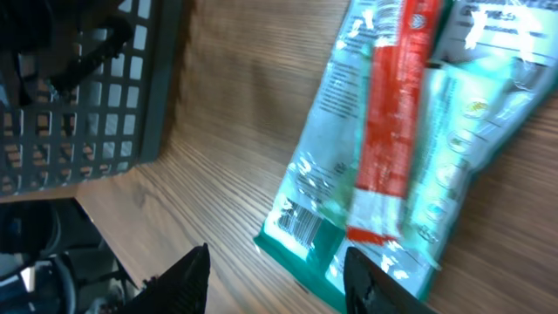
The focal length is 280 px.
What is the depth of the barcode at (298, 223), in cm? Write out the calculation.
Actual size ≈ 3.3 cm
Endpoints: (282, 214), (315, 233)
Size in the image = √((315 − 282)² + (233 − 214)²) = 38 px
Distance = focal length × actual size / size in the image = 280 × 3.3 / 38 = 24.3 cm
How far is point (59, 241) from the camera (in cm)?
123.6
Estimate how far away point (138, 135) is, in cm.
38.0
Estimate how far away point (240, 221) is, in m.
0.313
